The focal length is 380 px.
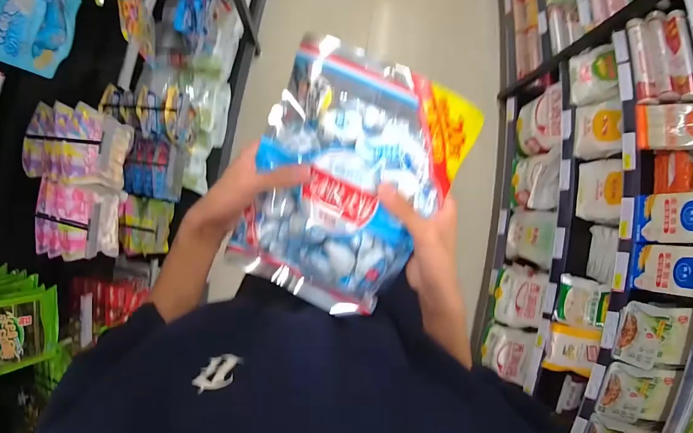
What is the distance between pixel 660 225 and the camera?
0.674 meters

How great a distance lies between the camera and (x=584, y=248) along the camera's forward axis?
1042 millimetres

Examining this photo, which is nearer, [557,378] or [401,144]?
[401,144]

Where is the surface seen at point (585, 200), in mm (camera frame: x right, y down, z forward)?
(761, -37, 1039)

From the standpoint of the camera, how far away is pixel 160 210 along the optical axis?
98.1cm

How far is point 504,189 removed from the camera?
1.491 metres

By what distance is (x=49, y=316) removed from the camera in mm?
486

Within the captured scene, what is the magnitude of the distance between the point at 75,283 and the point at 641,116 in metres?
1.638

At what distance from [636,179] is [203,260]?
952mm

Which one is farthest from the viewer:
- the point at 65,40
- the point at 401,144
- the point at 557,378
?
the point at 557,378

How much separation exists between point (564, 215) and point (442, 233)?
889 millimetres

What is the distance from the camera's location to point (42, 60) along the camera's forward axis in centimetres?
43.6

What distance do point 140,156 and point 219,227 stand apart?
73.9 cm

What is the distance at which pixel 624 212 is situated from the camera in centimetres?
77.4

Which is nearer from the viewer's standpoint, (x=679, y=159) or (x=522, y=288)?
(x=679, y=159)

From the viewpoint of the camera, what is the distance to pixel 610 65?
864 mm

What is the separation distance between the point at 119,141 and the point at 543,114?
136.8cm

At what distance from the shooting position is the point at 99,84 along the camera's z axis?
881 millimetres

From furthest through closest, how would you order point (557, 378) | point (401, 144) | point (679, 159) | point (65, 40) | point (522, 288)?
point (522, 288), point (557, 378), point (679, 159), point (65, 40), point (401, 144)

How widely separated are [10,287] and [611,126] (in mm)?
1474

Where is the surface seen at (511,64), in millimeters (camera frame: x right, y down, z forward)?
(751, -663, 1501)

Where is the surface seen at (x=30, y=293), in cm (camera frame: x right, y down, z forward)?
(-52.1, 14.2, 46.3)

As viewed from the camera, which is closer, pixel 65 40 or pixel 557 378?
pixel 65 40
